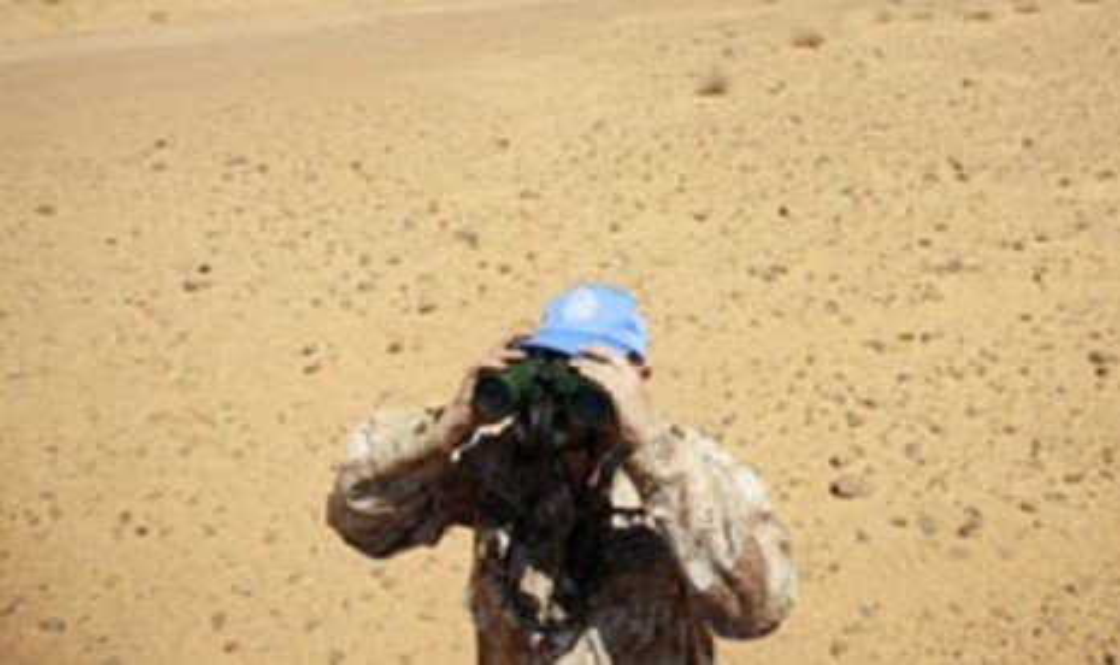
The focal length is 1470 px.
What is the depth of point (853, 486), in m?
6.729
